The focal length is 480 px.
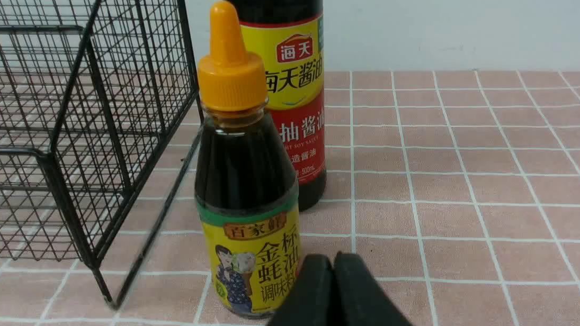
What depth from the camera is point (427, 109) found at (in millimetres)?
495

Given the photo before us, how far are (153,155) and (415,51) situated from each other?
333mm

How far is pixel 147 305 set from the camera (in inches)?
12.35

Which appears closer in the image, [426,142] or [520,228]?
[520,228]

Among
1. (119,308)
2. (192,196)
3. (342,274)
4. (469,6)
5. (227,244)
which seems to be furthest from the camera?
(469,6)

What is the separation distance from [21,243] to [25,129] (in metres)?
0.182

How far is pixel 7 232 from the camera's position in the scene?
1.256 ft

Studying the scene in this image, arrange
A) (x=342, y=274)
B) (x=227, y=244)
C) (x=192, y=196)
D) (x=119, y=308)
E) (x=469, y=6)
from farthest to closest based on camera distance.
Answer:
(x=469, y=6) → (x=192, y=196) → (x=119, y=308) → (x=227, y=244) → (x=342, y=274)

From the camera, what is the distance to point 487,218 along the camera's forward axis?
0.355 meters

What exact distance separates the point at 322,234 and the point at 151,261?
123 millimetres

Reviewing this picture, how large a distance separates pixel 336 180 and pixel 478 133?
0.152 metres

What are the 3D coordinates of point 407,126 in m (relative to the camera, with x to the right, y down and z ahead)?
(0.116, -0.036, 0.470)

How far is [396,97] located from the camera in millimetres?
519

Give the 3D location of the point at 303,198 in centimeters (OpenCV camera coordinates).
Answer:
(1.1, 2.7, 37.1)

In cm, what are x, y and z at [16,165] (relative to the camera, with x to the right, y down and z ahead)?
(-24.8, 0.2, 45.4)

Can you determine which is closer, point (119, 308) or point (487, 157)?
point (119, 308)

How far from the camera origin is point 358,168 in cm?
41.8

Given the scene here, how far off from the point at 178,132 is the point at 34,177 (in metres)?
0.130

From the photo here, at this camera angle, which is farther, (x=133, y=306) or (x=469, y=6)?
(x=469, y=6)

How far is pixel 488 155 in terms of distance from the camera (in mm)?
419

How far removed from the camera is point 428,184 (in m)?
0.393

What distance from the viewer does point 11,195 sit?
0.413 meters

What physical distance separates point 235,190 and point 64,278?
177mm
